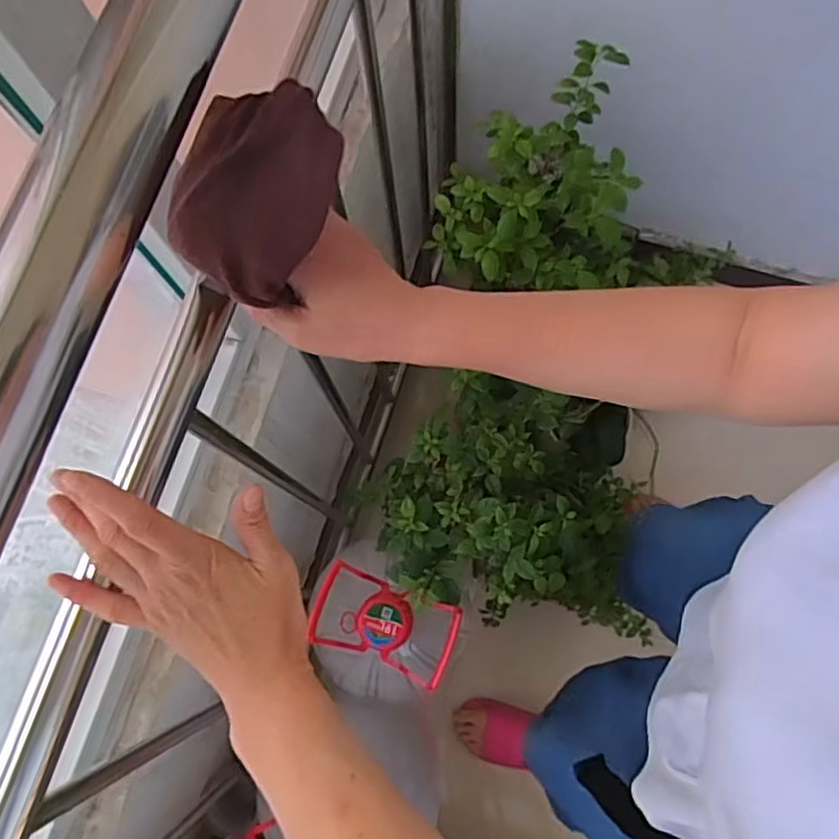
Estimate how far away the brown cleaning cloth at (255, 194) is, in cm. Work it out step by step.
Edge pixels: (296, 80), (227, 294)
True size ≈ 11.9 cm
Size in the image = √((296 - 227)² + (294 - 80)²) = 225 px
Focal length ≈ 660 px
Distance from the camera = focal length × true size / size in the image = 660 × 11.9 / 225 = 34.9 cm
